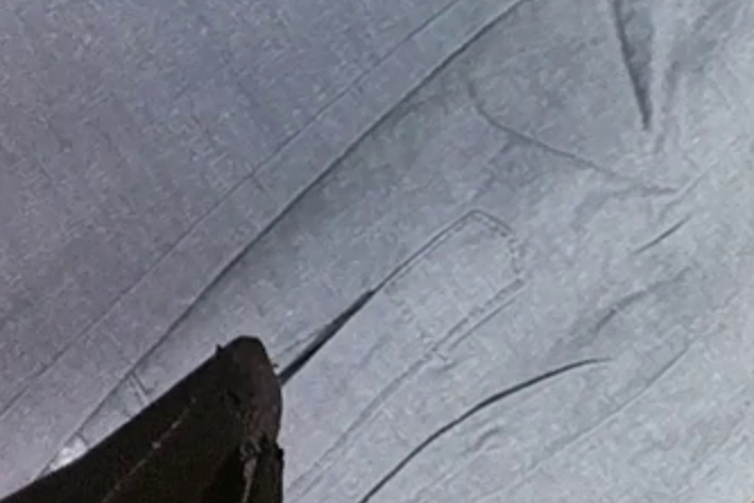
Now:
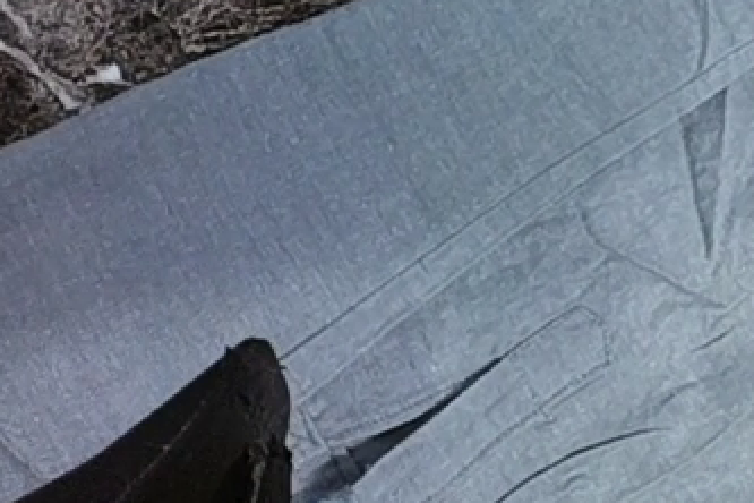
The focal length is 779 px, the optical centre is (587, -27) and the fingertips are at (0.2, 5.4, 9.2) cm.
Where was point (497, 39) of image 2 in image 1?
out of view
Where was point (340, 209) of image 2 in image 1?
[147, 120]
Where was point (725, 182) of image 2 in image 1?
[662, 28]
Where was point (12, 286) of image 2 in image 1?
out of view
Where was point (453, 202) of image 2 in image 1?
[290, 93]
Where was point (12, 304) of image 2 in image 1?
out of view
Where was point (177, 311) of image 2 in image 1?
out of view
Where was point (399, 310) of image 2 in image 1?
[231, 242]
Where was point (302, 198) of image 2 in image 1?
[100, 112]
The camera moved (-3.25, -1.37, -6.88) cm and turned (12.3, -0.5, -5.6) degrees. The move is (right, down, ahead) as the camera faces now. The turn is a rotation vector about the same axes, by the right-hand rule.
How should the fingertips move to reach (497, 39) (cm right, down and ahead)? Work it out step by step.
Match in image 1: out of view, so can't triangulate
Estimated depth ≈ 26.9 cm
Right of the camera = (x - centre x) * depth / focal length = (497 - 587) * 26.9 / 779 = -3.1 cm
Down from the camera = (y - centre y) * depth / focal length = (39 - (-27)) * 26.9 / 779 = 2.3 cm
Offset = (right, down, depth) - fingertips = (-3.1, 2.3, 26.9) - (0.2, 5.4, 9.2) = (-3.3, -3.1, 17.7) cm
Is that point where the fingertips would close? no
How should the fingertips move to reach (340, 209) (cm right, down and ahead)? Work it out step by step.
Match in image 1: (147, 120)
Lens distortion: too large to triangulate
Estimated depth ≈ 22.2 cm
Right of the camera ≈ -7.5 cm
Down from the camera ≈ 7.2 cm
Offset = (right, down, depth) - fingertips = (-7.5, 7.2, 22.2) - (0.2, 5.4, 9.2) = (-7.7, 1.8, 13.0) cm
Is that point where the fingertips would close? no
